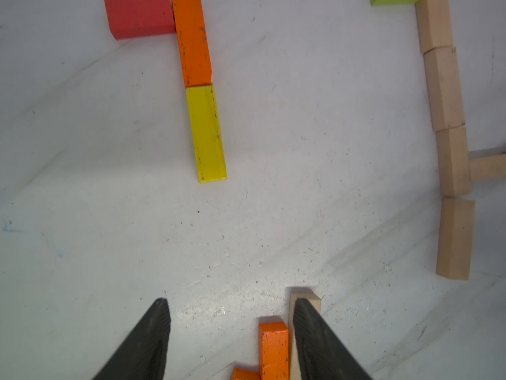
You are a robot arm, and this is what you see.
Given the gripper's current pointing direction, how far ahead of the fingertips is the red block at (141,14)?
=> 18.9 centimetres
Given the gripper's current pointing direction, how far ahead of the fingertips is the plain wooden block at (432,5)?
=> 25.2 centimetres
Given the gripper's current pointing direction, how far ahead of the fingertips is the yellow block at (200,95)?
=> 16.8 centimetres
